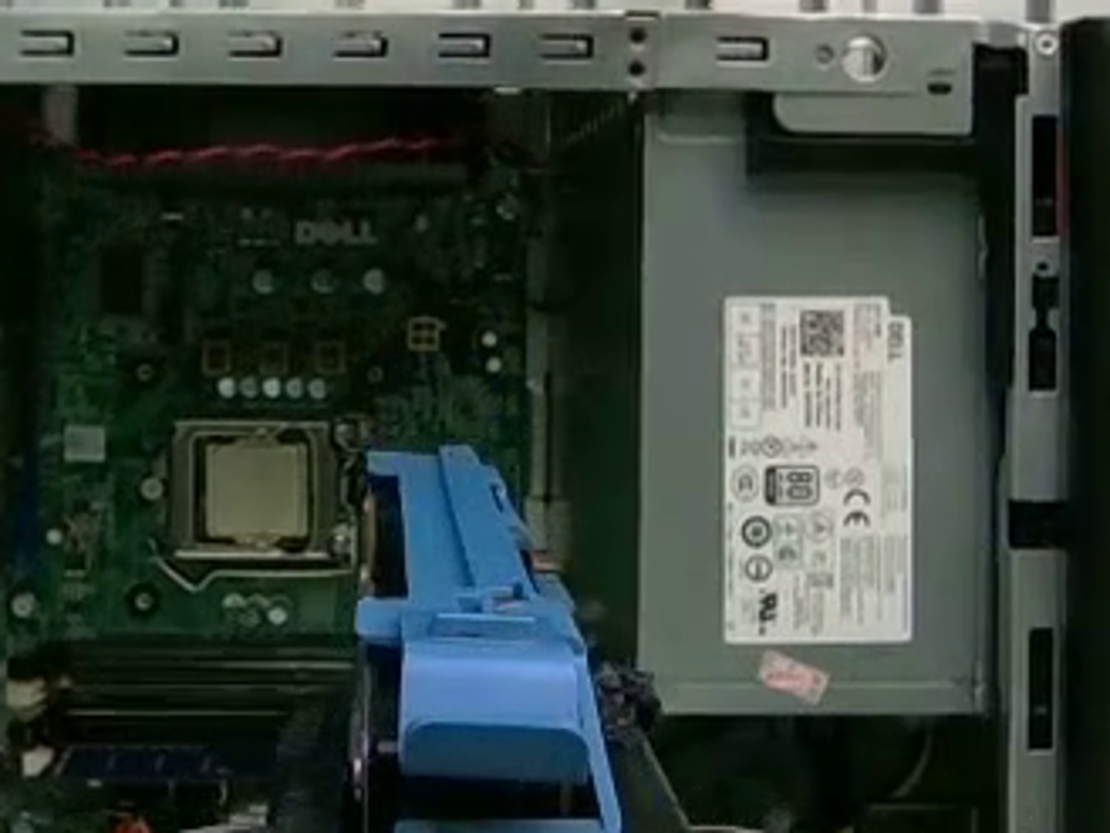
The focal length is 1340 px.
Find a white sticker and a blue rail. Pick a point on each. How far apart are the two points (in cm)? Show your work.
White sticker: at (808, 460), depth ≈ 29.8 cm
Blue rail: at (480, 682), depth ≈ 13.4 cm
Gap across the image ≈ 8.5 cm
Depth gap = 29.8 − 13.4 = 16.4 cm
Straight-line distance = √(gap across the image² + depth gap²) = √(8.5² + 16.4²) = 18.5 cm
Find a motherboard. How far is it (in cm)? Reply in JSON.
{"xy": [217, 396], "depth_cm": 43.5}
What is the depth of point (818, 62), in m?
0.29
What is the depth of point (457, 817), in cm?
13.0
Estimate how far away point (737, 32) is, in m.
0.29
